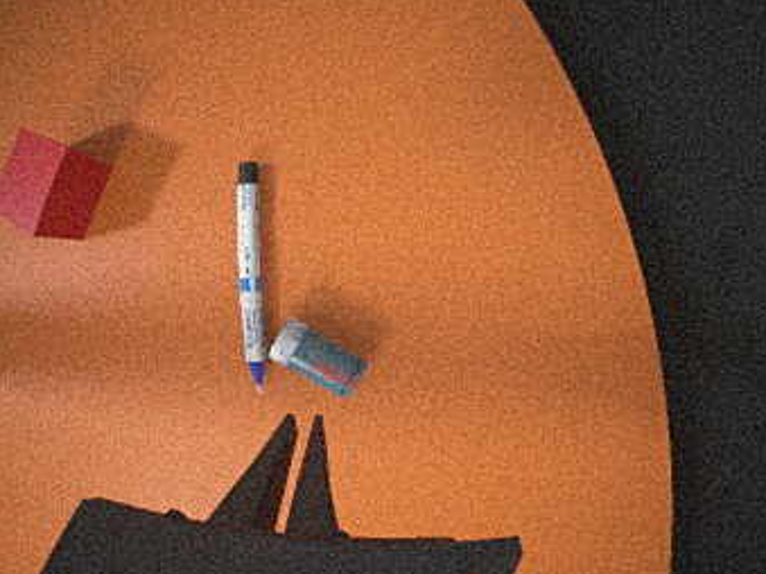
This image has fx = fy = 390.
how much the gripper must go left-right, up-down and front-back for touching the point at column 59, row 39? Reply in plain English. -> In the end effector's own frame, reaching the point at column 59, row 39 takes a move of 24.1 cm to the left, 20.5 cm up and 16.1 cm forward.
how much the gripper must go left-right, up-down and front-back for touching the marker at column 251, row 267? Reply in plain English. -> In the end effector's own frame, reaching the marker at column 251, row 267 takes a move of 5.2 cm to the left, 1.4 cm up and 10.6 cm forward.
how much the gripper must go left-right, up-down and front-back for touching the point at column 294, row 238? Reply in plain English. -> In the end effector's own frame, reaching the point at column 294, row 238 takes a move of 3.1 cm to the left, 2.5 cm up and 12.6 cm forward.
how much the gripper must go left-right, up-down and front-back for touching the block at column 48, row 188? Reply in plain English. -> In the end effector's own frame, reaching the block at column 48, row 188 takes a move of 16.2 cm to the left, 8.0 cm up and 7.1 cm forward.
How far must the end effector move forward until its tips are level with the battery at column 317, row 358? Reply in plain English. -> The fingertips would draw even with the battery at column 317, row 358 after a forward move of 8.1 cm.
